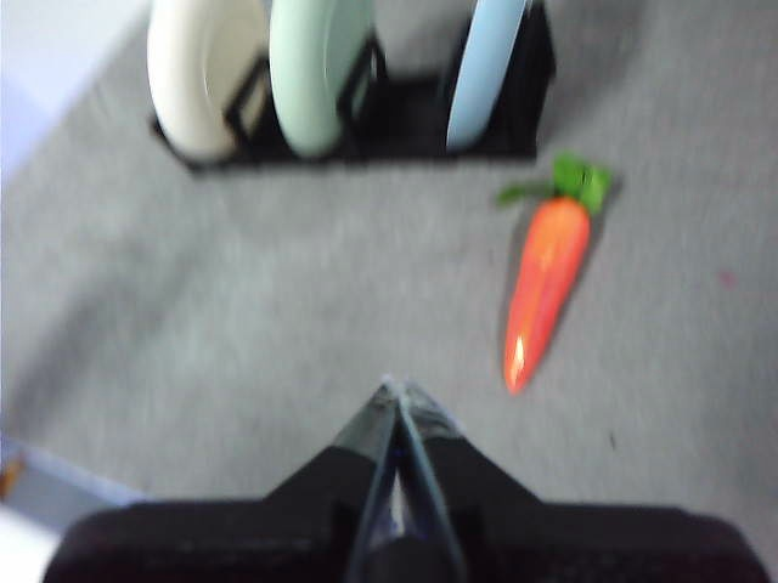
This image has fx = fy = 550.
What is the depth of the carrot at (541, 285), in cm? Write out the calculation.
True span ≈ 16.9 cm
Edges: (507, 383), (584, 163)
Apparent span = √((584 − 507)² + (383 − 163)²) = 233 px
Depth = focal length × true span / apparent span = 550 × 16.9 / 233 = 39.9 cm
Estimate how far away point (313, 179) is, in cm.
55.3
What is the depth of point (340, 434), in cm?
10.1
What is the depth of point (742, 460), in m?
0.30
